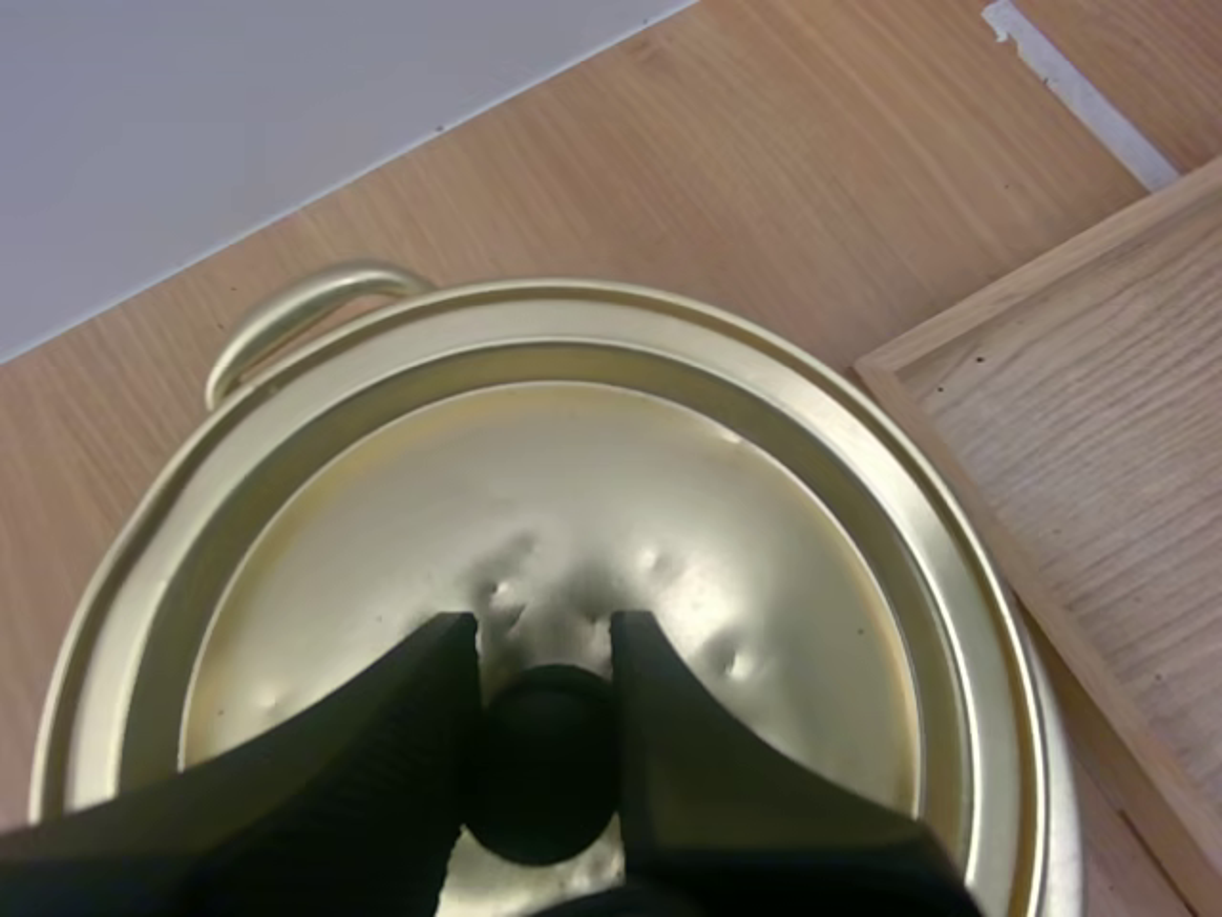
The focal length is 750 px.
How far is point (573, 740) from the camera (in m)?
0.112
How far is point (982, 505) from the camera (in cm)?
19.5
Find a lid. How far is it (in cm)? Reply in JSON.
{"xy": [571, 478], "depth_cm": 14.3}
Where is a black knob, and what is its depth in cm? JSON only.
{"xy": [545, 768], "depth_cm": 11.2}
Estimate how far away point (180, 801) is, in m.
0.066
